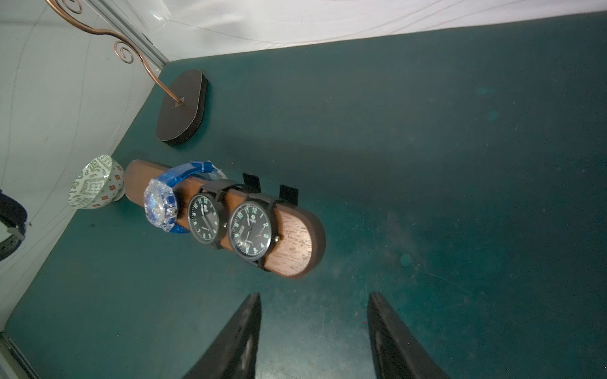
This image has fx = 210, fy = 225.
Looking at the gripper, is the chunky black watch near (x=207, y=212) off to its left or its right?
left
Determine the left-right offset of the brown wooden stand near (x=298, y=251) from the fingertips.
left: 0.9 cm
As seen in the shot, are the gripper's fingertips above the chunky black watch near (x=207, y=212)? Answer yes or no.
no
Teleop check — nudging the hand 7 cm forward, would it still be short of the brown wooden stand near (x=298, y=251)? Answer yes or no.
no
